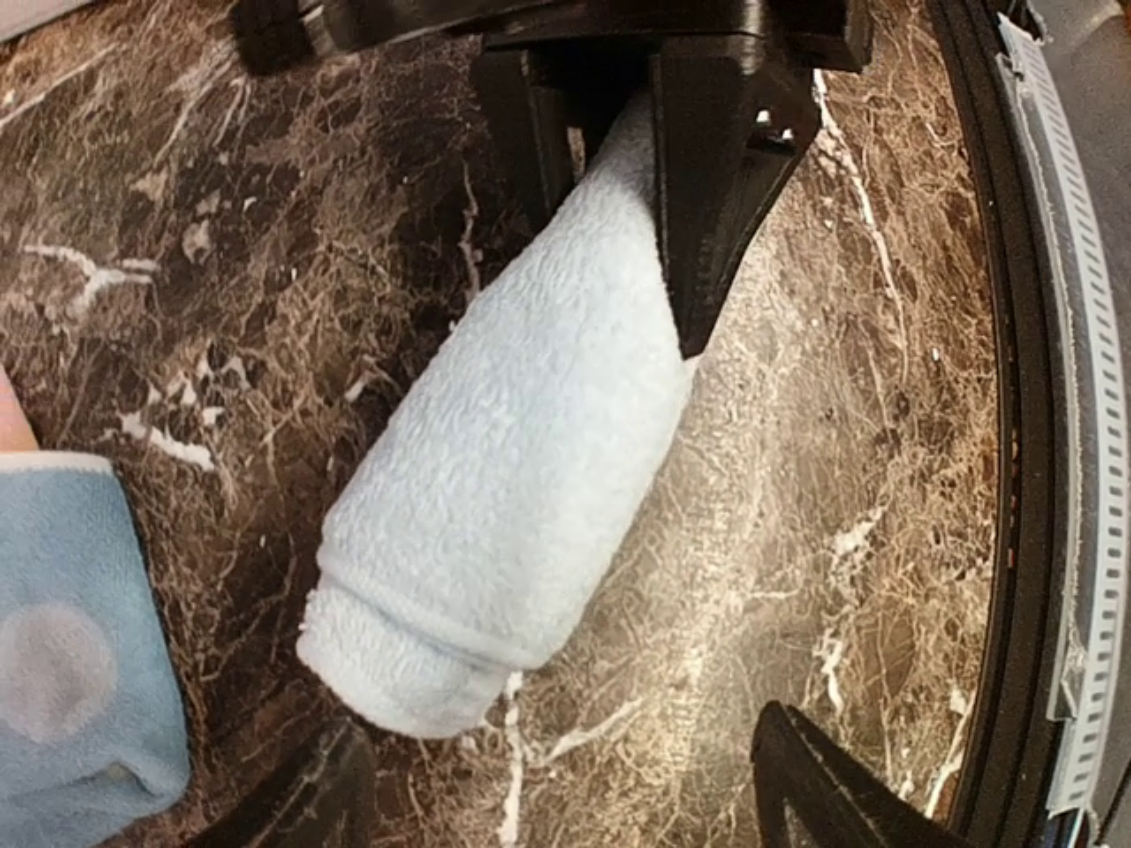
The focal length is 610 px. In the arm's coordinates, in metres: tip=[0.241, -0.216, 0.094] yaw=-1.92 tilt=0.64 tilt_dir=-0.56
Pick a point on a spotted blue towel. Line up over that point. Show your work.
Spotted blue towel: at (92, 716)
Where the gripper would land: (522, 664)
Error right in the picture: about -0.124 m
Error up in the picture: about -0.017 m
Picture right, in the arm's axes = (cos(yaw), sin(yaw)) = (cos(-1.92), sin(-1.92)) = (-0.342, -0.940)
Picture up, in the arm's axes = (-sin(yaw), cos(yaw)) = (0.940, -0.342)
Move = error right * picture right + error up * picture up = -0.124 * (-0.342, -0.940) + (-0.017) * (0.940, -0.342) = (0.026, 0.122) m
Target = tip + move = (0.241, -0.216) + (0.026, 0.122) = (0.267, -0.094) m
Length of the move = sqrt(0.026^2 + 0.122^2) = 0.125 m
Lined up to begin with (within 0.02 m)? 0.125 >= 0.02, so no
